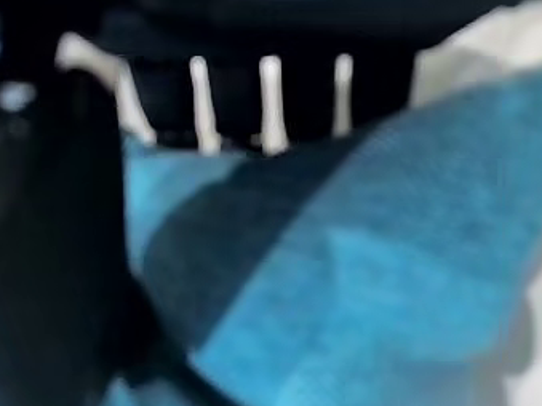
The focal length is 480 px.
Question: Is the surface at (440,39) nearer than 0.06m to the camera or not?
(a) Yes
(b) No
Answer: (b) No

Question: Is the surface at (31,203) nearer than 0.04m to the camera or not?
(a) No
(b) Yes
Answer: (a) No

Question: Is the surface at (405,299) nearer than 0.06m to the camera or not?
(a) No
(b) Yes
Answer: (a) No

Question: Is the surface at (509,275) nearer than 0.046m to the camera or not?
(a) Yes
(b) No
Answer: (b) No

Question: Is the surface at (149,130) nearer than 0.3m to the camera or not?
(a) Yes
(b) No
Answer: (a) Yes

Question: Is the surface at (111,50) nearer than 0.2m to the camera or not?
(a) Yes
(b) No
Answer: (a) Yes

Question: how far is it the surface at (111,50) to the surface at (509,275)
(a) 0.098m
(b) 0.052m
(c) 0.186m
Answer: (a) 0.098m

